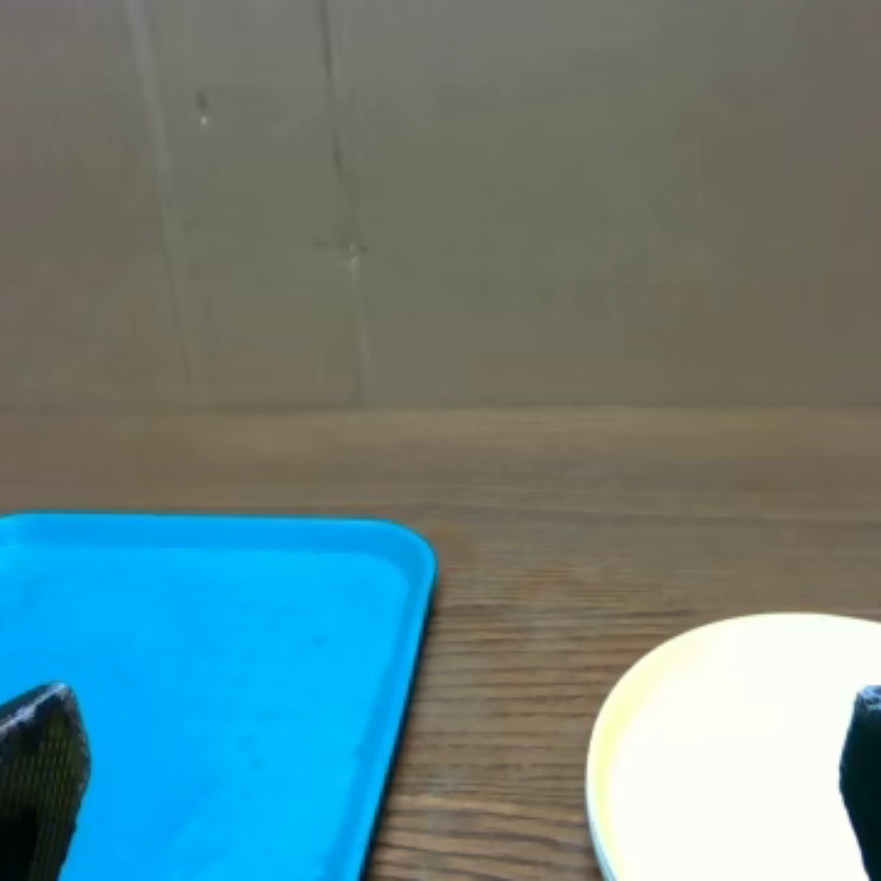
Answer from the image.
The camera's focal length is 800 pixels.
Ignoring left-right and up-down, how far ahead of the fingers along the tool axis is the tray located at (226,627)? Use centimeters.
~25.0 centimeters

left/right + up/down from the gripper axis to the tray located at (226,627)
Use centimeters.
11.9 centimeters to the left; 18.1 centimeters down

